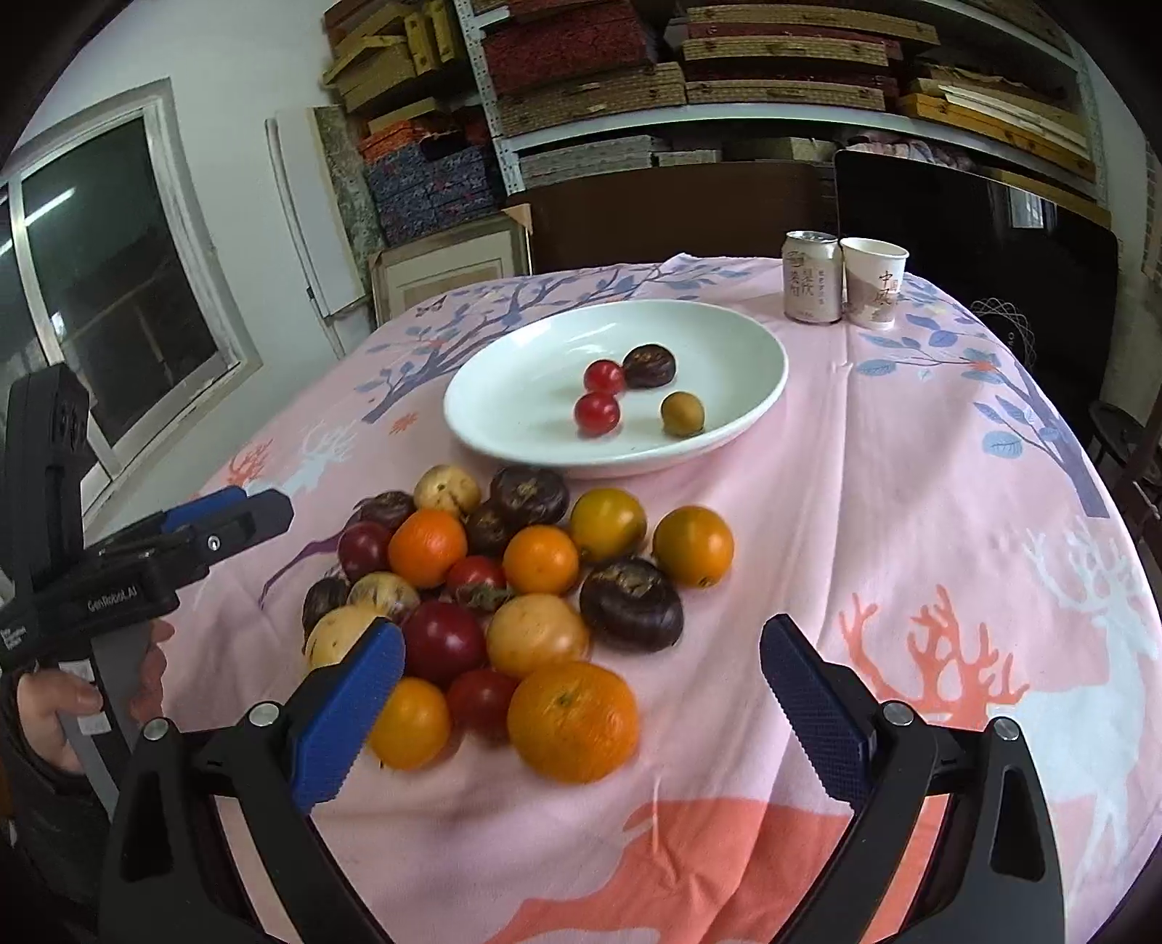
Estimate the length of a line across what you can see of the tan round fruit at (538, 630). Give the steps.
Real size ≈ 4.0 cm
Edges: (487, 647), (580, 618)
Size in the image = √((580 - 487)² + (647 - 618)²) = 97 px
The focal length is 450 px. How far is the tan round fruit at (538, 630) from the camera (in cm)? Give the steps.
Depth = focal length × real size / size in the image = 450 × 4.0 / 97 = 18.6 cm
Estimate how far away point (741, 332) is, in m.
0.338
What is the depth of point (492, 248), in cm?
118.2
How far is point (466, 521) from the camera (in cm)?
24.8
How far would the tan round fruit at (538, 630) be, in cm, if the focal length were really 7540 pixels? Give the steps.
Depth = focal length × real size / size in the image = 7540 × 4.0 / 97 = 310.9 cm
